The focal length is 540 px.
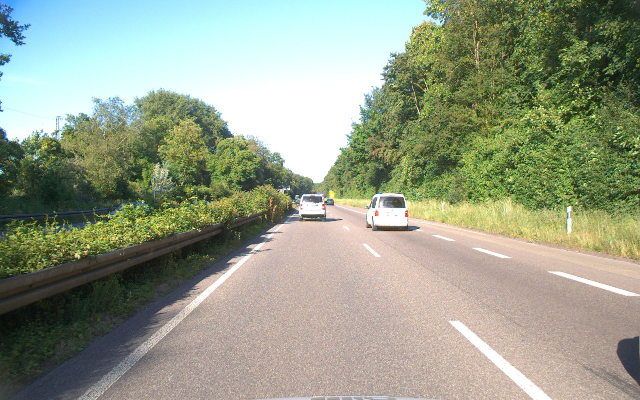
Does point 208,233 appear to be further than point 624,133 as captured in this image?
No

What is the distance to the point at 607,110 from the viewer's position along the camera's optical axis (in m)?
22.8

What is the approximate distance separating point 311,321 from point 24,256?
333cm

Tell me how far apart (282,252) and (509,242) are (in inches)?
355

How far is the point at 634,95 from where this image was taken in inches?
864

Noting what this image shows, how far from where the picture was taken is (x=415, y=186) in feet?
197

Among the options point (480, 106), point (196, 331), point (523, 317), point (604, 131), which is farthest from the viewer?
point (480, 106)

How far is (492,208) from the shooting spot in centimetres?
2823

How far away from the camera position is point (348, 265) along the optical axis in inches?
490

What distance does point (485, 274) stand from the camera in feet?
37.0

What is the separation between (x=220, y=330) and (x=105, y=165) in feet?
192

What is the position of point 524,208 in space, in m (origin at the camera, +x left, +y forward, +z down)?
(-9.85, 26.64, 0.55)

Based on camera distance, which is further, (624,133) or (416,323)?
(624,133)

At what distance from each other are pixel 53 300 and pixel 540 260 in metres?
11.6

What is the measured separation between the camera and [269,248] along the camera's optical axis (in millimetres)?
16335

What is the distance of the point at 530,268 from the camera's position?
12.3 m

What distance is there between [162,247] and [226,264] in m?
2.70

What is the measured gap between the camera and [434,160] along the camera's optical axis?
46611mm

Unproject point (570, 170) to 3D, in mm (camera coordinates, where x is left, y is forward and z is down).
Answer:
(-11185, 24557, -1140)

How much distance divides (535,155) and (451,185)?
16.2 meters

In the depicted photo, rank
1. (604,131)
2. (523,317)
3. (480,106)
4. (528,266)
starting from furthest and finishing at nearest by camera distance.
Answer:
(480,106)
(604,131)
(528,266)
(523,317)

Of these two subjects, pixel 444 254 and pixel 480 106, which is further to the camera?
pixel 480 106

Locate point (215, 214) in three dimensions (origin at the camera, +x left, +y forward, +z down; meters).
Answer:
(3.29, 16.14, 0.52)
